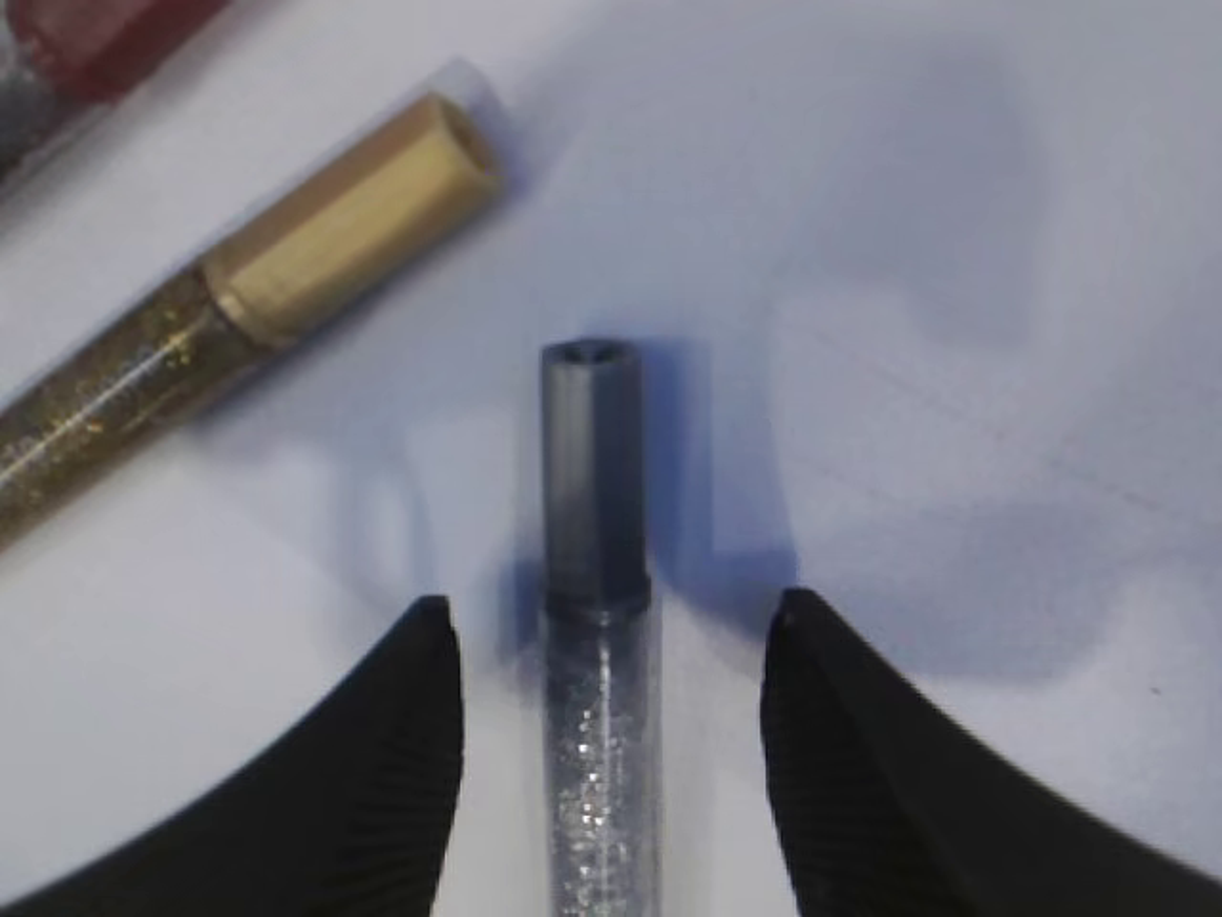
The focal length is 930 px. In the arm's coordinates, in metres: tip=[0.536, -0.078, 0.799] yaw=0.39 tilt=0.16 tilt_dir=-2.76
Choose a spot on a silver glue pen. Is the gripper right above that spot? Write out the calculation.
Silver glue pen: at (594, 575)
Where the gripper would land: (606, 618)
Error right in the picture ≈ 0.000 m
Error up in the picture ≈ 0.012 m
Picture right, in the arm's axes = (cos(yaw), sin(yaw)) = (cos(0.39), sin(0.39)) = (0.925, 0.380)
Picture up, in the arm's axes = (-sin(yaw), cos(yaw)) = (-0.380, 0.925)
Move = error right · picture right + error up · picture up = 0.000 · (0.925, 0.380) + 0.012 · (-0.380, 0.925) = (-0.005, 0.011) m
New position = tip + move = (0.536, -0.078) + (-0.005, 0.011) = (0.531, -0.067) m
Length of the move = √((-0.005)² + 0.011²) = 0.012 m
Lined up (within 0.02 m)? 0.012 < 0.02, so yes
